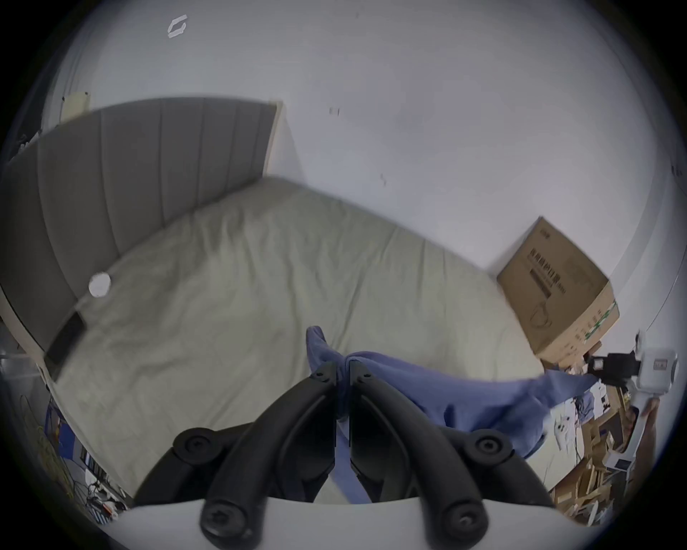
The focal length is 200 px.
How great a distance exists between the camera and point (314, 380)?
86 mm

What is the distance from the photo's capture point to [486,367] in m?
0.451

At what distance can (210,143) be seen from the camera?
44.4 cm

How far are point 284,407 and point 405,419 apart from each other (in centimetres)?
4.4

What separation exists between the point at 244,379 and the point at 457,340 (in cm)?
52.3

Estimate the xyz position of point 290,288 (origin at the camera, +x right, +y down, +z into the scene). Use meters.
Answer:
(-0.115, 0.028, 0.428)

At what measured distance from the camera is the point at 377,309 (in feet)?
1.569

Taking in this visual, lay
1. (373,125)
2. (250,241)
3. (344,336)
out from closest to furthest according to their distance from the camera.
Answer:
(344,336), (250,241), (373,125)

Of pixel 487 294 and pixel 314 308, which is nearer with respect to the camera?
pixel 314 308

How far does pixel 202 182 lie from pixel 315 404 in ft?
2.318

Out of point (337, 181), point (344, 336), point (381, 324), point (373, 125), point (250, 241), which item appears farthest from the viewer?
point (337, 181)

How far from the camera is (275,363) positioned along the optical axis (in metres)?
0.300

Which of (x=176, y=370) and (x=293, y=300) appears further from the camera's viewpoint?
(x=293, y=300)

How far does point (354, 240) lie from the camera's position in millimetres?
685

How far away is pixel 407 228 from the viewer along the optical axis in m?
1.014

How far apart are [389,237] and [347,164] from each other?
41.4 cm

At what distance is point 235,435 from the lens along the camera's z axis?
0.167 feet

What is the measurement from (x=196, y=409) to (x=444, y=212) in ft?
3.756

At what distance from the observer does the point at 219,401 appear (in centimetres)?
21.9

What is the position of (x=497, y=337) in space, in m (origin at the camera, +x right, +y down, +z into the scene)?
(0.558, 0.223, 0.580)

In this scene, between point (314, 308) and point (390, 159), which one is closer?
point (314, 308)

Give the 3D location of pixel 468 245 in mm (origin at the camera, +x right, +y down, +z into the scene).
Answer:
(697, -171, 999)

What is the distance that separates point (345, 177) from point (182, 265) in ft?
2.641
